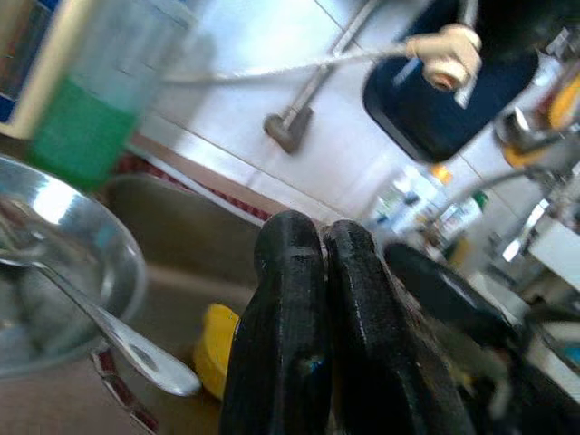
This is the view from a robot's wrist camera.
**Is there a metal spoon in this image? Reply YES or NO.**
YES

